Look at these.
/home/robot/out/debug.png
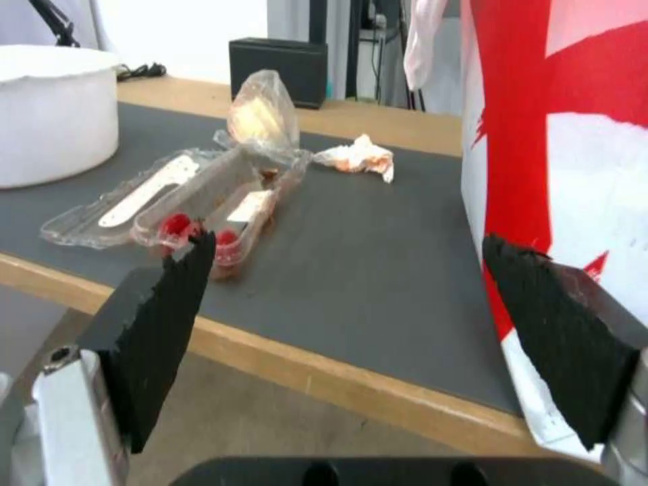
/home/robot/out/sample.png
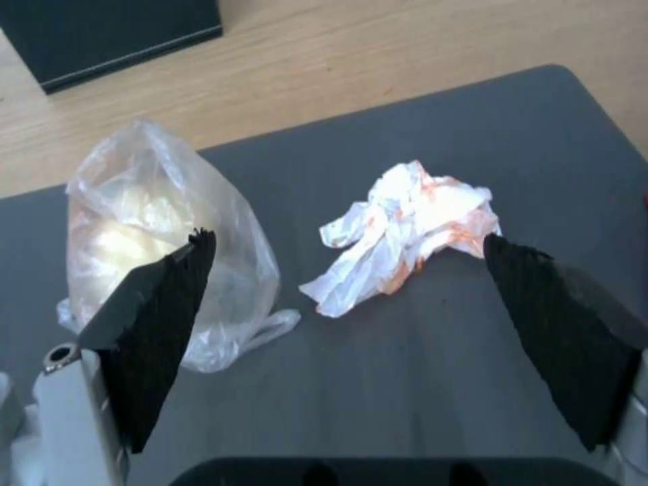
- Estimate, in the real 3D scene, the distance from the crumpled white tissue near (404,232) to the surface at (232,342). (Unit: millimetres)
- Around 106mm
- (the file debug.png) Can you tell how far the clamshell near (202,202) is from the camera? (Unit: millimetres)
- Around 339mm
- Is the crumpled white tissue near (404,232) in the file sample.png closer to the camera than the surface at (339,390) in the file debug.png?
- Yes
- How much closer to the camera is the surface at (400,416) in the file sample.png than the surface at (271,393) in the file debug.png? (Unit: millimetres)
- 992mm
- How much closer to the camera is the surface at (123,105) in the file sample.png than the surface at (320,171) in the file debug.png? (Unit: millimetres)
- 130mm
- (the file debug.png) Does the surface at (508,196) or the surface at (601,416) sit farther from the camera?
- The surface at (508,196)
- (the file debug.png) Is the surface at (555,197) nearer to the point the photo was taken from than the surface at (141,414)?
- No
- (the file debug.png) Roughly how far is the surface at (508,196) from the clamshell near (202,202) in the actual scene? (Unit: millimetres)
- Around 276mm
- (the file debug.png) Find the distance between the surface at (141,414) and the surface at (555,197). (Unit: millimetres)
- Around 184mm
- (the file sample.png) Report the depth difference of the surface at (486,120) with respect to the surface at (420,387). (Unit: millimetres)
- Around 89mm
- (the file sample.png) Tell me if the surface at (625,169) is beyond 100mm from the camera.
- Yes
